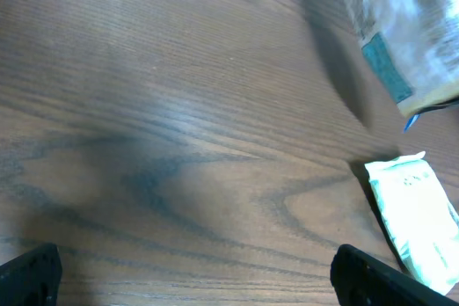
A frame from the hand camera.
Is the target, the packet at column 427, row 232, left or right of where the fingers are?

right

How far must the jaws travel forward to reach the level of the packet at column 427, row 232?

0.127 m

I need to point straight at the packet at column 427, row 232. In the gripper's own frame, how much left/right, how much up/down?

right 0.209 m, down 0.098 m

